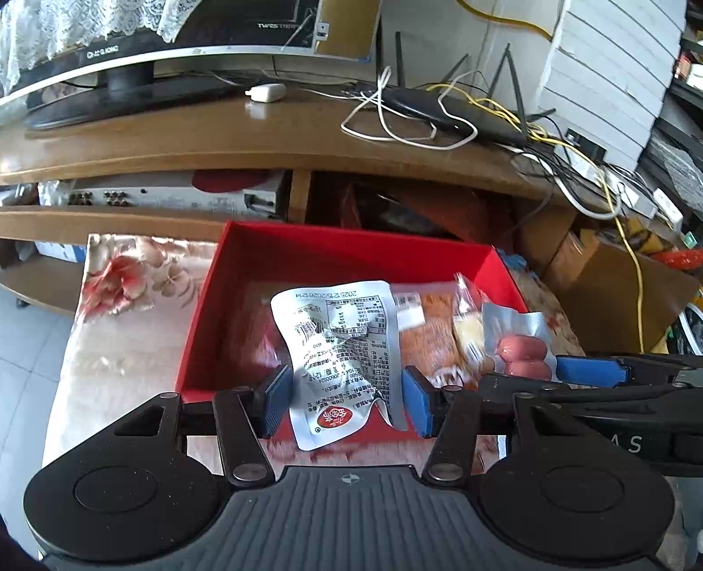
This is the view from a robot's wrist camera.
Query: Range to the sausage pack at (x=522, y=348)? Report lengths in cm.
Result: 16.7 cm.
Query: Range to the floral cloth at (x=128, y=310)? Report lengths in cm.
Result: 27.9 cm.
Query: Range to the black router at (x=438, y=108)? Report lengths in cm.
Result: 43.5 cm.
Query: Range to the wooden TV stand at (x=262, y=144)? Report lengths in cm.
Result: 30.0 cm.
